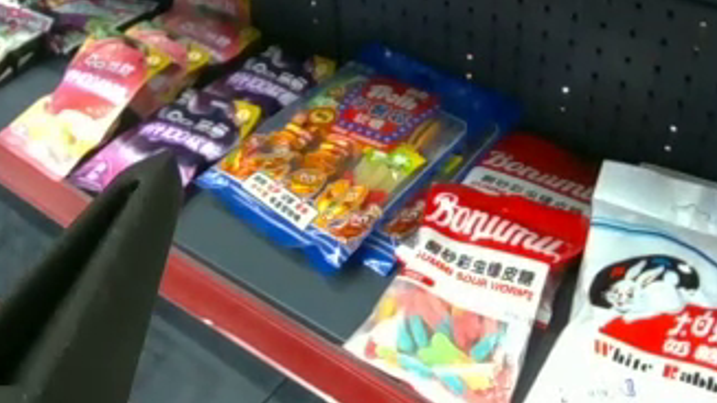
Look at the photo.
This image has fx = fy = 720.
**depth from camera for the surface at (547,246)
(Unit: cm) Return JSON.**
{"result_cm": 50.9}

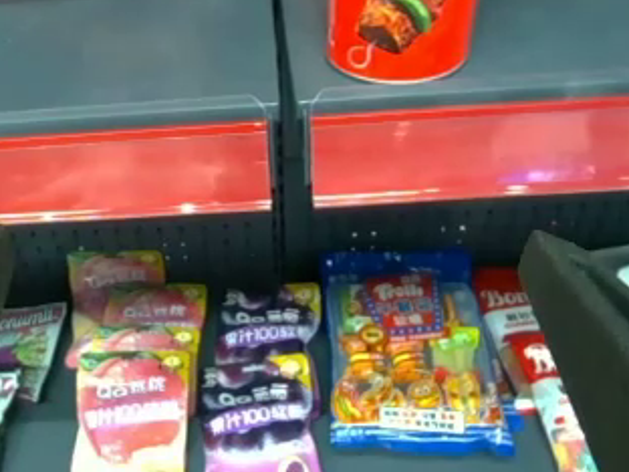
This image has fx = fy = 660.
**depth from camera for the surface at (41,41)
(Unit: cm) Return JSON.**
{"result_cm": 34.9}

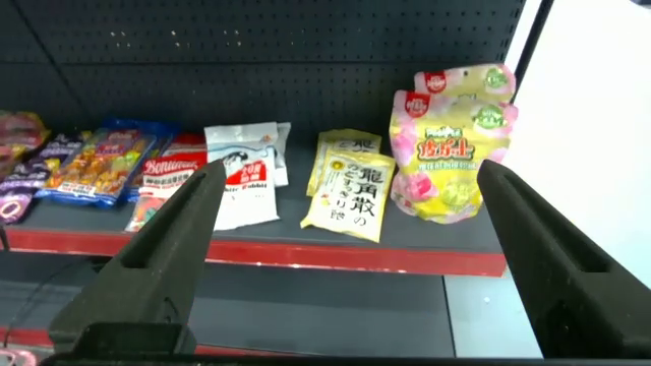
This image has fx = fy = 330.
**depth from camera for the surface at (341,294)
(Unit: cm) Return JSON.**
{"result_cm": 91.3}

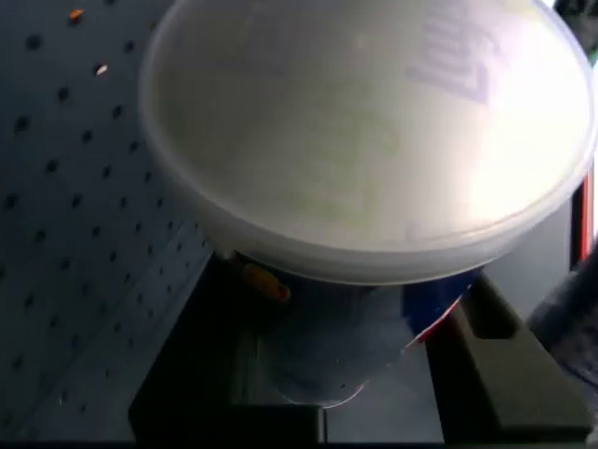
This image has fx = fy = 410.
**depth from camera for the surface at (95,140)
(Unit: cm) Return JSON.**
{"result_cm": 24.7}

